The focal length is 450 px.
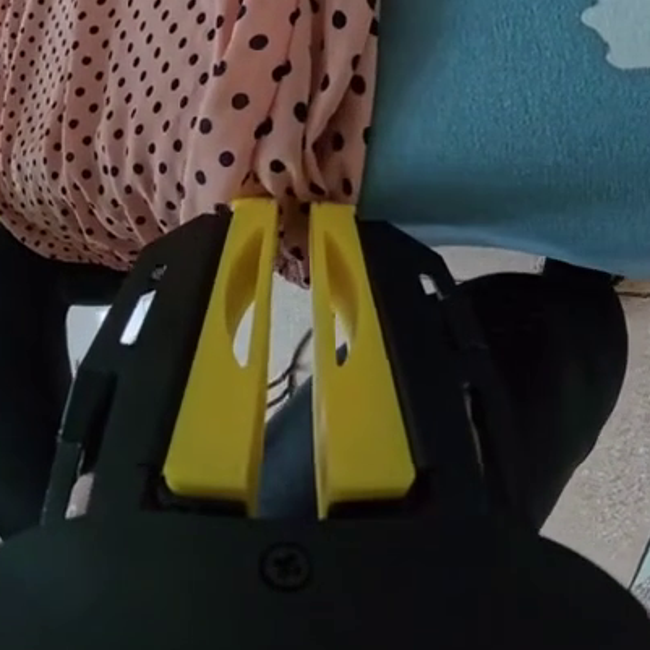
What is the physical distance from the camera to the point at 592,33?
12.4cm

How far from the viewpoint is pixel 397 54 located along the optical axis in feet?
0.551

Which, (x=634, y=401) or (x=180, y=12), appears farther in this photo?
(x=634, y=401)

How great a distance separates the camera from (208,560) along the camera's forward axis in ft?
0.172

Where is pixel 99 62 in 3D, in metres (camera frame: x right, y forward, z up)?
(-0.176, 0.281, 0.196)

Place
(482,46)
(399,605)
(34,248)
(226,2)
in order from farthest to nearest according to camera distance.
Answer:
(34,248), (226,2), (482,46), (399,605)

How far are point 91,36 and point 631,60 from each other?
1.180ft

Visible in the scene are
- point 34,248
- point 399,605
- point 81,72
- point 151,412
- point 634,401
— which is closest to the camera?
point 399,605

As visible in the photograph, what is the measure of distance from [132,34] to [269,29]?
169mm

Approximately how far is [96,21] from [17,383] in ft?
1.410

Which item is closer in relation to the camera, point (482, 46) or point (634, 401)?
point (482, 46)

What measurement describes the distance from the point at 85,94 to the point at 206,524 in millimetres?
353

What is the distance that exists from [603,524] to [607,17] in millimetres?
930

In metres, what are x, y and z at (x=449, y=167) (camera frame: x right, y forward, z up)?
(0.052, 0.175, 0.063)

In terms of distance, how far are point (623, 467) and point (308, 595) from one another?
899 millimetres

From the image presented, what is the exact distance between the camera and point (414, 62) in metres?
0.165

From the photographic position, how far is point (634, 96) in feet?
0.406

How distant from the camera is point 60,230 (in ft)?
1.319

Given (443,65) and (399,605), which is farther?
(443,65)

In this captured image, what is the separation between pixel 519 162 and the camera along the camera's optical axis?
0.158 meters

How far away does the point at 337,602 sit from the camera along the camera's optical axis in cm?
5.0

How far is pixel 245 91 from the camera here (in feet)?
0.566

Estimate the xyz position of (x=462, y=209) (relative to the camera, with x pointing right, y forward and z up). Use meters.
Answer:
(0.058, 0.181, 0.046)
